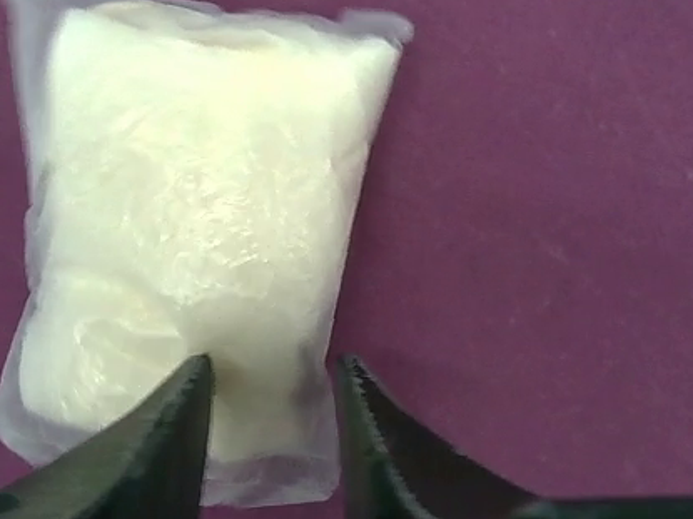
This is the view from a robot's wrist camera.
How long would a straight line from pixel (545, 182) to pixel (485, 489) be? Answer in centimetres. Roughly is fine. Number only.
11
Of the two, pixel (12, 411) and pixel (154, 499), which is closest to the camera?
pixel (154, 499)
Tell me the distance from the viewpoint to pixel (545, 182). Answer in centimetres. Roughly is fine. Number only.
16
Quick check: how far is pixel (369, 201) from pixel (12, 411)? Answer in centimetres. Roughly is fine. Number only.
11
Depth of pixel (443, 117) from the viewer? Answer in centimetres. Roughly is fine. Number only.
16
Say the depth of pixel (485, 489). Answer in centimetres. Roughly is fine. Number only.
8
